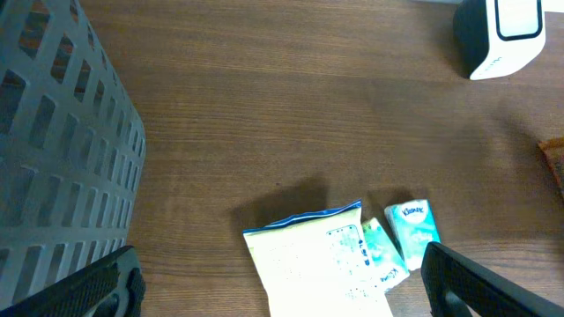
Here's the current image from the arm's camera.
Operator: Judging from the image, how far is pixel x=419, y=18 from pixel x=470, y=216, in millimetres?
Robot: Roughly 315 millimetres
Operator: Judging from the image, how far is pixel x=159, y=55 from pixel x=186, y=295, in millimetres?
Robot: Roughly 315 millimetres
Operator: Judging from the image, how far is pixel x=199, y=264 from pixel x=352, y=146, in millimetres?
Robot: Roughly 244 millimetres
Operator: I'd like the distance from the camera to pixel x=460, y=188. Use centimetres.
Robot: Roughly 38.6 centimetres
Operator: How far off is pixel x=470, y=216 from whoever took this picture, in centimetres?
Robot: Roughly 37.7 centimetres
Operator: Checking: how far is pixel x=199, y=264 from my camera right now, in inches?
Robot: Roughly 13.1 inches
